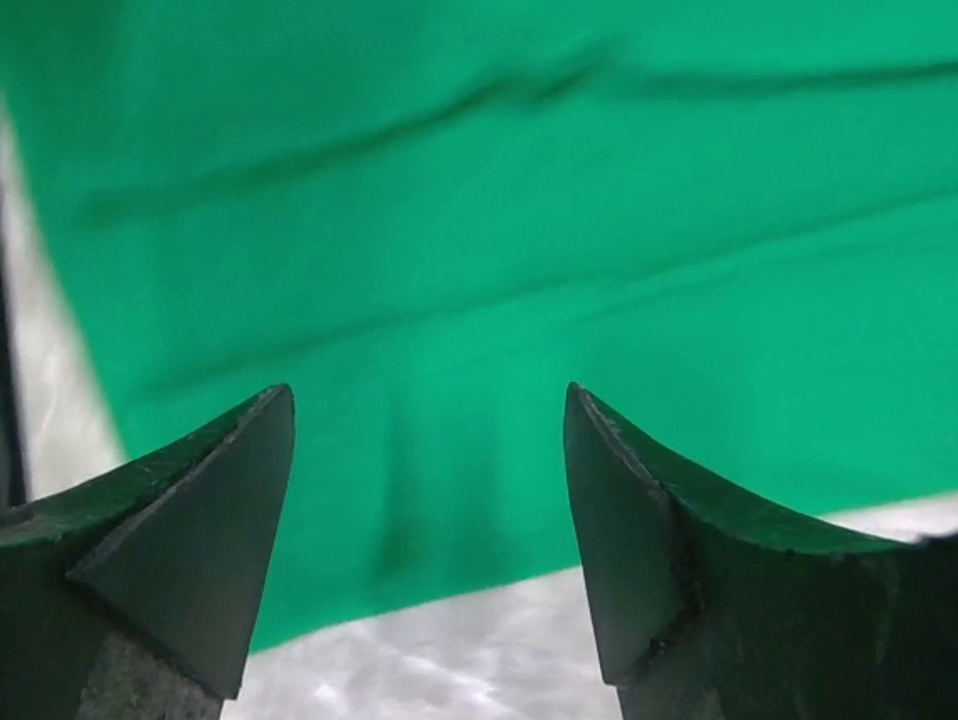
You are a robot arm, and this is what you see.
What forward distance along the tool axis separates the fingertips from the green cloth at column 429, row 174 in m? 0.091 m
